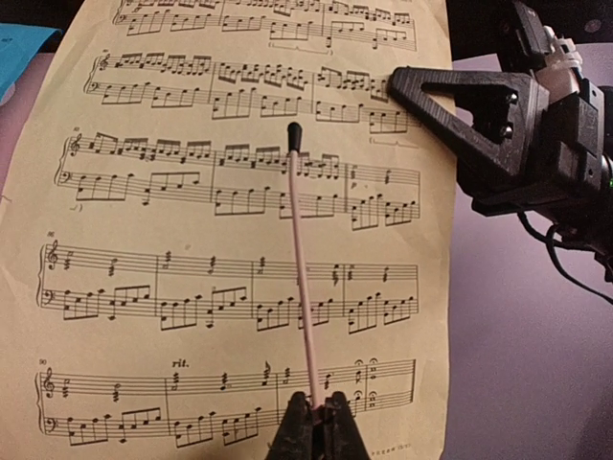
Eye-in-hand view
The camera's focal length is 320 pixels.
Check whether the yellow page seen at (192, 288) sits less than 3 centimetres away from the jaw tips.
A) No
B) Yes
A
